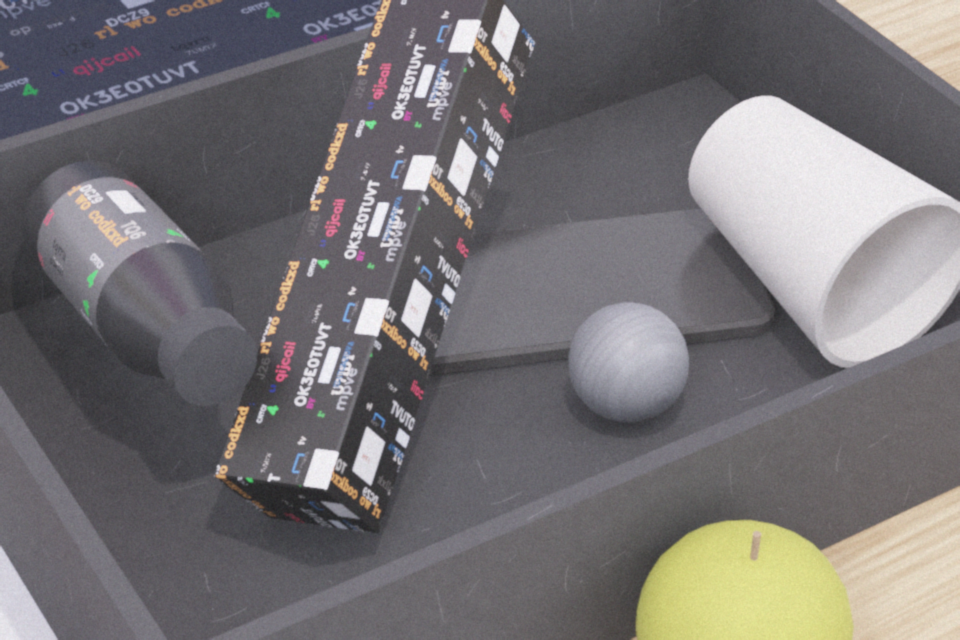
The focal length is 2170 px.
> Determine whether the cup located at [816, 221] is positioned at a distance of less than 56 inches from the camera. Write 1 for yes and 0 for no.
1
> i need the depth for the phone located at [589, 271]
(in inches) A rough figure will do. Spell it out.
Thirty-three inches
> Determine the distance from the surface at [530, 409] to the box located at [377, 264]. (in inches) A rough figure will do. Spell it out.
Four inches
> Is it the case that the surface at [699, 123] lies farther from the camera than the box located at [377, 264]? Write 1 for yes and 0 for no.
1
> Compare the depth of the ball located at [628, 362] and the surface at [1, 128]; which is closer to the camera?
The ball located at [628, 362]
> What is the distance between the surface at [717, 400] and the ball located at [628, 362], measured point to point? (in inches) A rough figure will do. Spell it out.
Two inches
> Distance from camera to the surface at [930, 496]: does it exceed 17 inches? Write 1 for yes and 0 for no.
1
